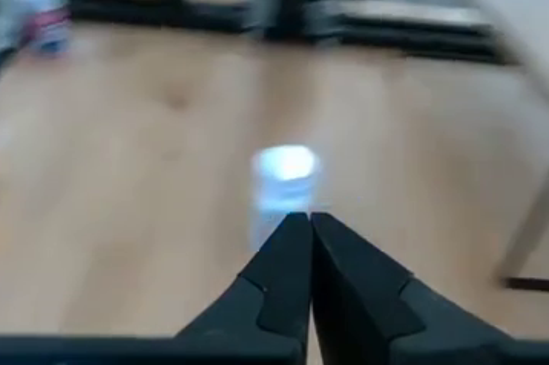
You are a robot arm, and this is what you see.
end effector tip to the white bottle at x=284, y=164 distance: 247 millimetres
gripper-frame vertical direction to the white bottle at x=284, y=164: down
